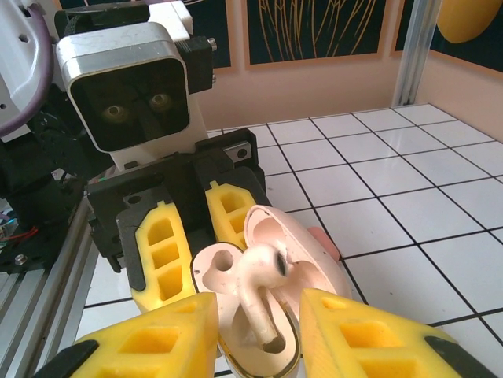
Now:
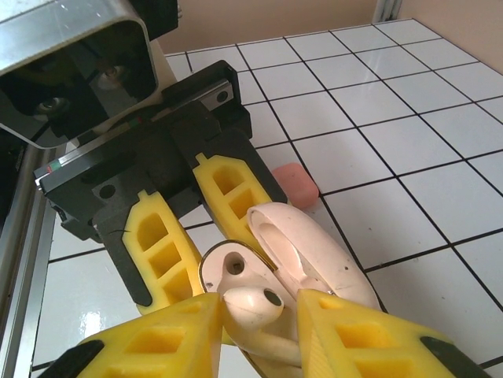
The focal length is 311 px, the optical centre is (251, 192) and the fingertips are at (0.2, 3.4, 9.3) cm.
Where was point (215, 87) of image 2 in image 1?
[237, 145]
